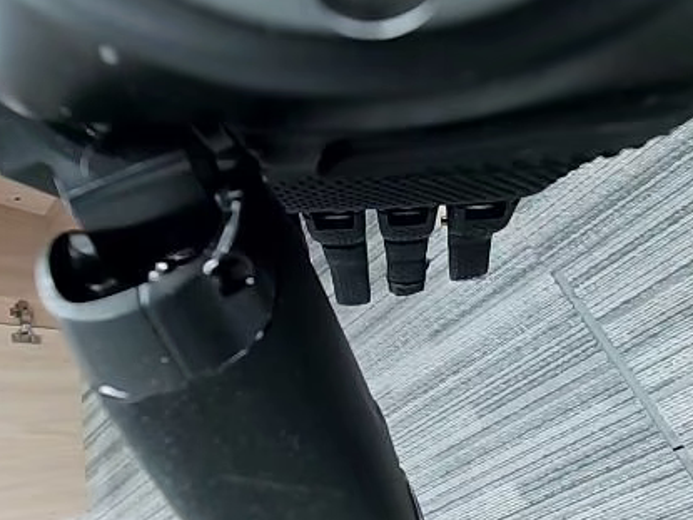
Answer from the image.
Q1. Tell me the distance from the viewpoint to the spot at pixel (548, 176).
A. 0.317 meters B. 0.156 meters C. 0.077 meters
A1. C

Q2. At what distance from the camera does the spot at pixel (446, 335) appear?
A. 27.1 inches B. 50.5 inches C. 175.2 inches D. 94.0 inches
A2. A

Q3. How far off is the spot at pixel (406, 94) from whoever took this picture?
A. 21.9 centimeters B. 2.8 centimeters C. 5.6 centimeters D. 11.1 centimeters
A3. C

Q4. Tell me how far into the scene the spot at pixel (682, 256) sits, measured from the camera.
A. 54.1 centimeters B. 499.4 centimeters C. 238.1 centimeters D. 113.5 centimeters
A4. A

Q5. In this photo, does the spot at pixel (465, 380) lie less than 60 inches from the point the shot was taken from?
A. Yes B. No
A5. A

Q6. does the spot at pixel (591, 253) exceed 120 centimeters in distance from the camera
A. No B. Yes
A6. A

